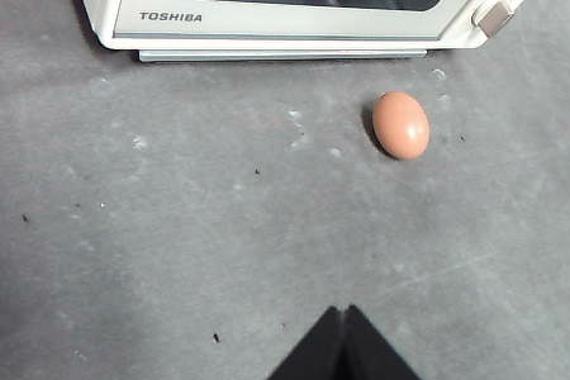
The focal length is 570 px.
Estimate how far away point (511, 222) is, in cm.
50.8
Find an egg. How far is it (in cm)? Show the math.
Location: (400, 119)
Opposite edges: (400, 91), (400, 158)
Span in pixels = 158 - 91 = 67 px
Physical span: about 5.8 cm
Distance from the camera = focal length * physical span / span in pixels = 570 * 5.8 / 67 = 49.3 cm
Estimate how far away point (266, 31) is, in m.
0.42
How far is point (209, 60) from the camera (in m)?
0.43
